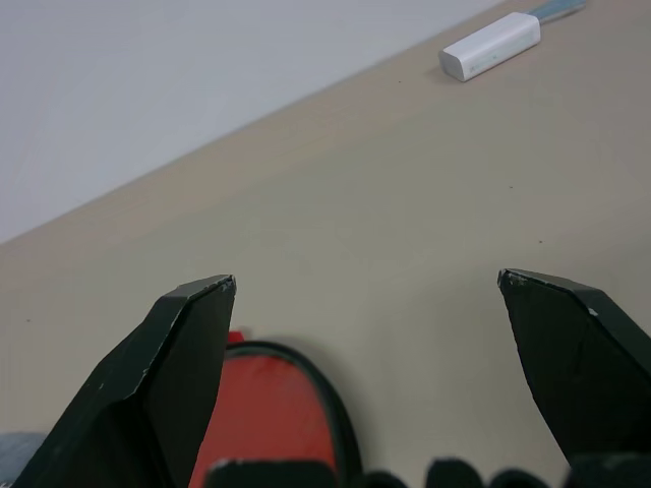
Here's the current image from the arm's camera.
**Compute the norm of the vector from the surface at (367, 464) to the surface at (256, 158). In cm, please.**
37.1 centimeters

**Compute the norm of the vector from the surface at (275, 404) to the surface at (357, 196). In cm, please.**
18.9 centimeters

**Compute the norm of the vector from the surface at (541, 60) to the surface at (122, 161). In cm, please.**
55.8 centimeters

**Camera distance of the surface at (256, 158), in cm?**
48.5 centimeters

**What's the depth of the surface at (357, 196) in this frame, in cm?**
34.8 centimeters

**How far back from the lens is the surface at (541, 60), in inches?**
15.0 inches

